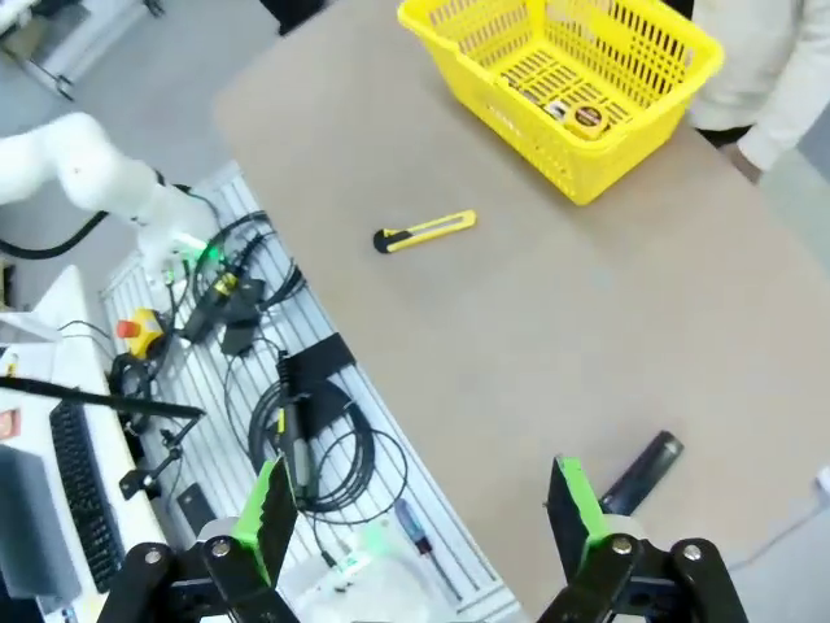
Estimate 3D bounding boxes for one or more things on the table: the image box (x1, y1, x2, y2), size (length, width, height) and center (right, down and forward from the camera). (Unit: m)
black cylindrical object: [600, 431, 683, 517], [0.111, 0.035, 0.049], [0.250, 0.181, 0.461] m

